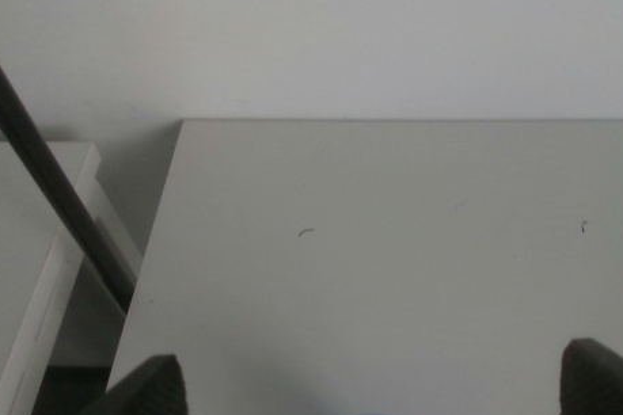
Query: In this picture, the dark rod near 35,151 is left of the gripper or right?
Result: left
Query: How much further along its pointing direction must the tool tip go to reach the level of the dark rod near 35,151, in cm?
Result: ~31.6 centimetres
